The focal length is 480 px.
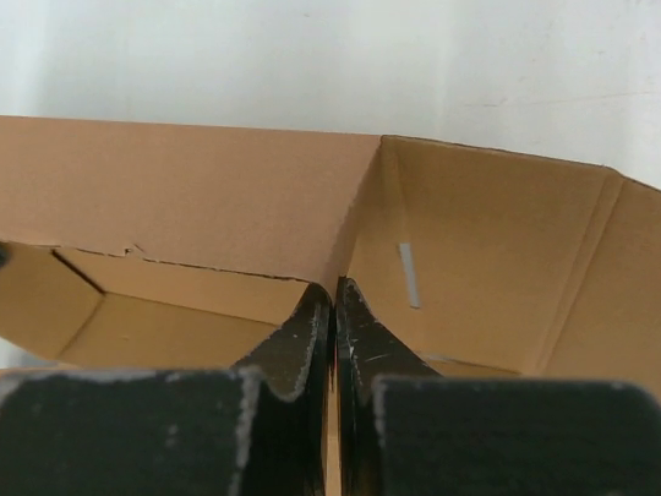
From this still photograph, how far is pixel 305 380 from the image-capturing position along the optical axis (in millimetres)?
75

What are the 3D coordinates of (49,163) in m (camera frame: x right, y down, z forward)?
(-0.117, -0.035, 0.197)

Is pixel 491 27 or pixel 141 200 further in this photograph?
pixel 491 27

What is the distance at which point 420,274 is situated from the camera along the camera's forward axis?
0.227 meters

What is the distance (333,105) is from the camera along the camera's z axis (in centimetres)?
36.0

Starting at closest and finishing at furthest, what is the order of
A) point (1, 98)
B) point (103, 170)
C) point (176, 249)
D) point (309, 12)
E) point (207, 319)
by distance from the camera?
point (176, 249)
point (103, 170)
point (207, 319)
point (309, 12)
point (1, 98)

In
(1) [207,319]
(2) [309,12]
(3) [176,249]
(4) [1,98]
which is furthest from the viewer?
(4) [1,98]

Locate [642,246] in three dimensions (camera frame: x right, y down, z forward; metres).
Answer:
(0.117, -0.001, 0.177)

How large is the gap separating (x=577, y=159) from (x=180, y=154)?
0.267 m

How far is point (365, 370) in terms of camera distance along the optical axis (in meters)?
0.080

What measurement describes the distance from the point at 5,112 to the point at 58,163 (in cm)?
29.7

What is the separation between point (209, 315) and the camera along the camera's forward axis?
1.050 ft

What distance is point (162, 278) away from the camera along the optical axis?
1.005ft

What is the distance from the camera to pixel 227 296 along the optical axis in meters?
0.302

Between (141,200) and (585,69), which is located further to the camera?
(585,69)

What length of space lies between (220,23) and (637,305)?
0.355 m

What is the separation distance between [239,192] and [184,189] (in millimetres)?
22

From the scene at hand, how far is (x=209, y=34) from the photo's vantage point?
0.387 m

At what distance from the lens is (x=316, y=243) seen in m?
0.147

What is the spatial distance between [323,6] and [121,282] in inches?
10.10

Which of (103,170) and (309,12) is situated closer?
(103,170)

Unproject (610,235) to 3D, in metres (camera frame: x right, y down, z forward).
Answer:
(0.105, -0.005, 0.178)

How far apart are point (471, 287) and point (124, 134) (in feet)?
0.550
